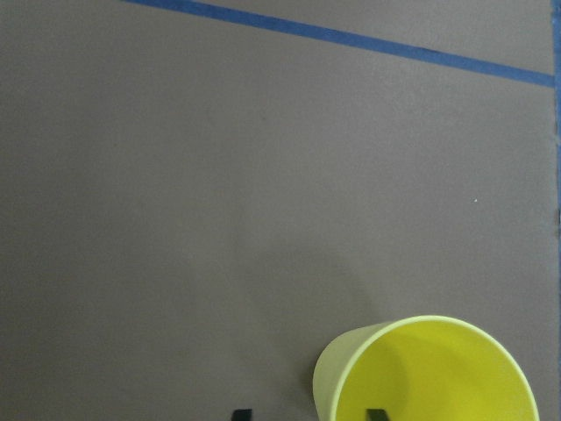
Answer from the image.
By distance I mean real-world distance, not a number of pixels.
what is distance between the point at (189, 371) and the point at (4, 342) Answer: 9.4 centimetres.
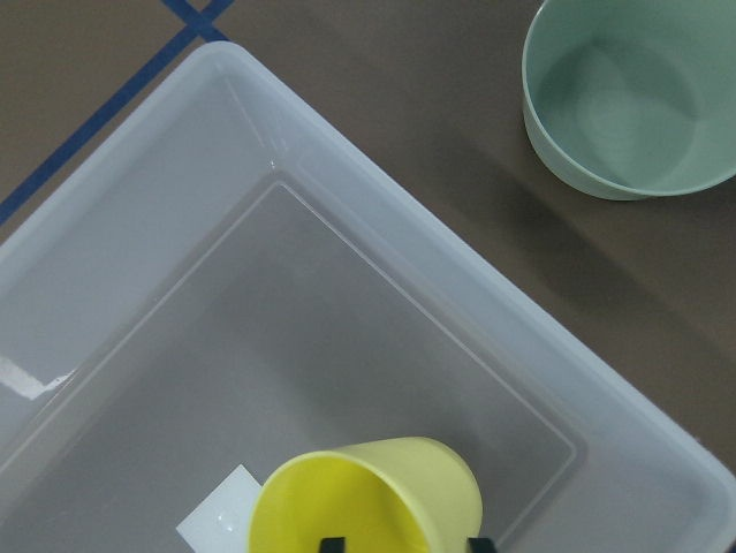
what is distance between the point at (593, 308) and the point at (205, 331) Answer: 20.2 centimetres.
